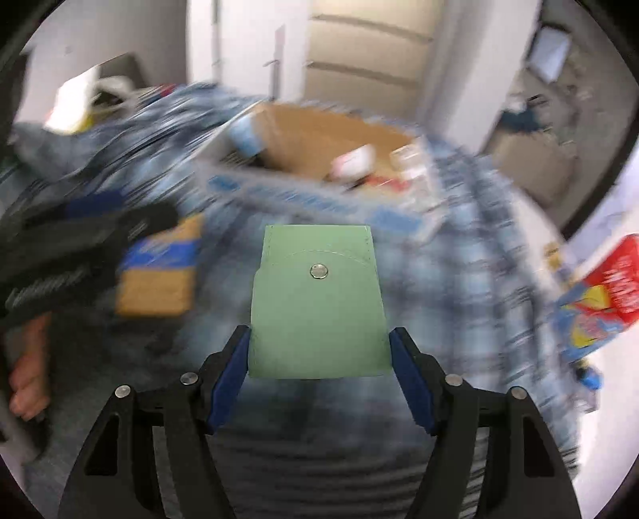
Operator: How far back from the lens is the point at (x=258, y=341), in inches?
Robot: It's 4.4 inches away.
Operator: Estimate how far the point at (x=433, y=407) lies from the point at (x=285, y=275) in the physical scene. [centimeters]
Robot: Roughly 9.8 centimeters in a straight line.
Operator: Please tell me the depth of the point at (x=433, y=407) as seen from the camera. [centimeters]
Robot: 6.0 centimeters or so.
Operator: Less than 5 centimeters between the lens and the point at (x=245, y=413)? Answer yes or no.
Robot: no
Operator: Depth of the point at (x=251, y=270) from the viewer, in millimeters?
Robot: 188 millimeters from the camera.
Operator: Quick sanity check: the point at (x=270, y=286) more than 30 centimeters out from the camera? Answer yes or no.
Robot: no
